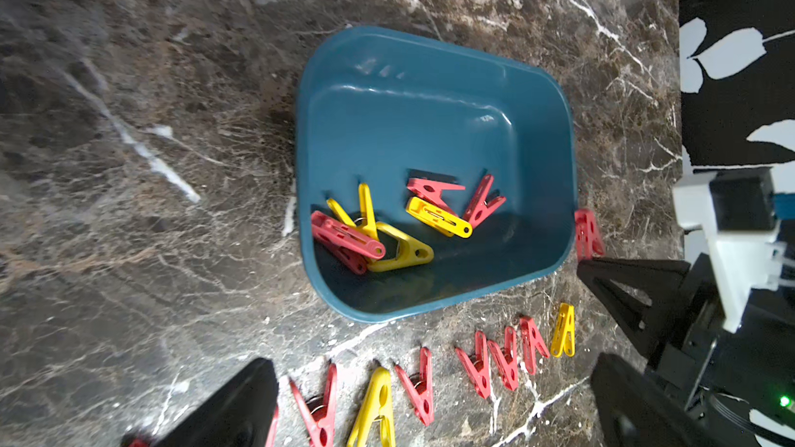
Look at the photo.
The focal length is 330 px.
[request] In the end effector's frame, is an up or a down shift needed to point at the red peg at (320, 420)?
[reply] down
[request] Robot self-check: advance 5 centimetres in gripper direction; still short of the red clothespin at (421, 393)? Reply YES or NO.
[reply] YES
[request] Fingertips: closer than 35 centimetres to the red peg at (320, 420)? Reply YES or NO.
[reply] YES
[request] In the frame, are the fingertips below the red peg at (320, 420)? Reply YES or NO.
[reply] NO
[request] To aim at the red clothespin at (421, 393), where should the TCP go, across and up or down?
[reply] left by 0.8 centimetres / down by 17.5 centimetres
